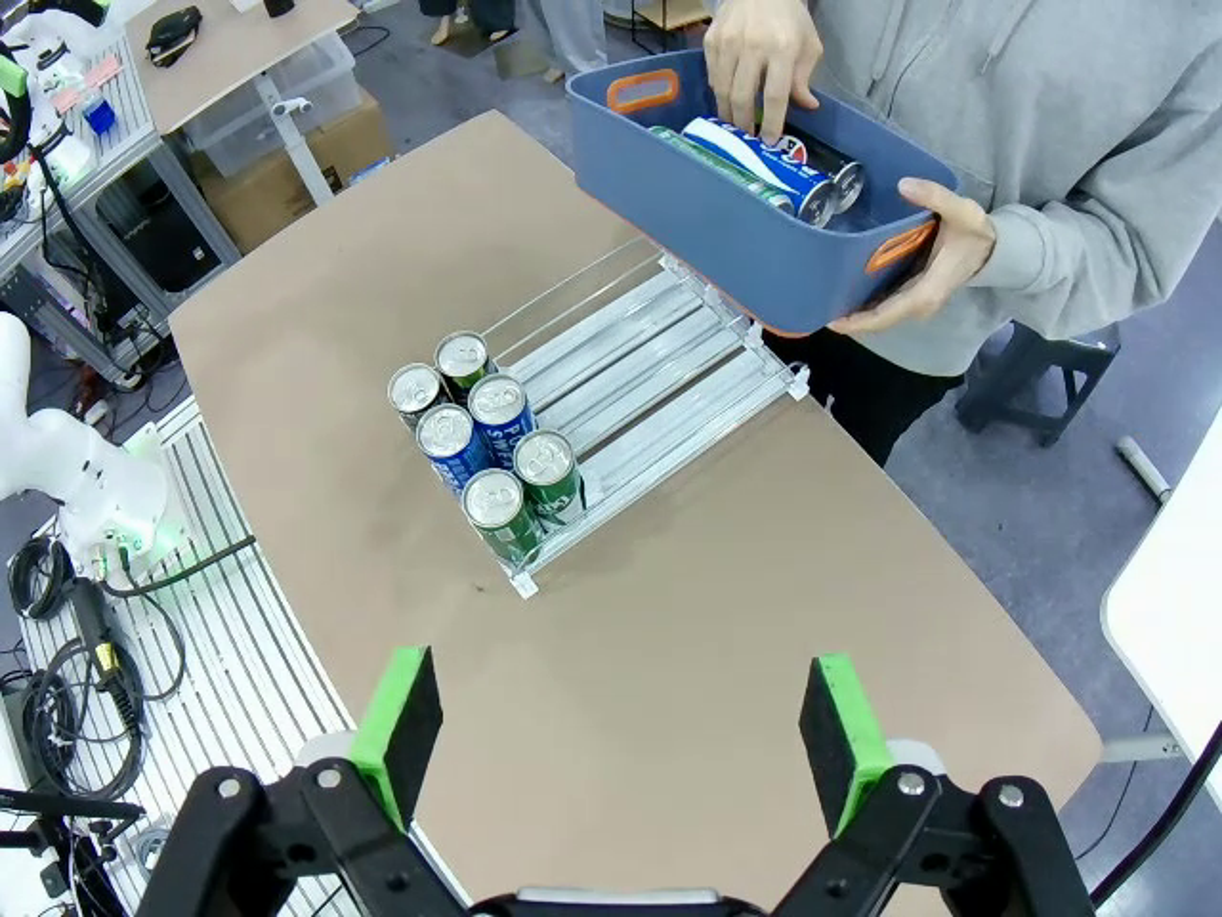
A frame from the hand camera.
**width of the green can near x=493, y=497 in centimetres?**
4.4 cm.

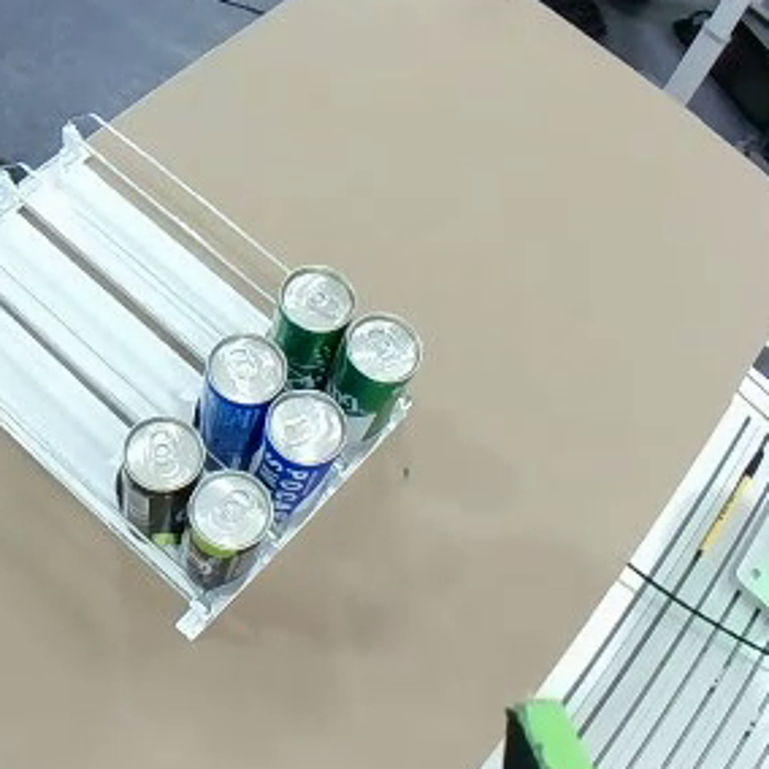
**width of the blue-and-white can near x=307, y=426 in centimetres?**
4.4 cm.

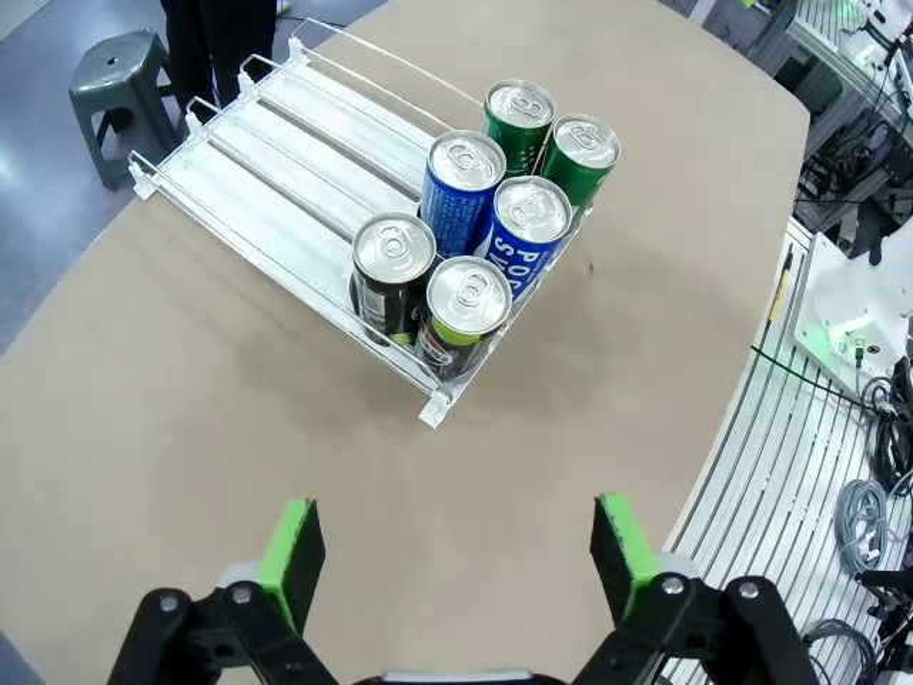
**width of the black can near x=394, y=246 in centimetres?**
4.5 cm.

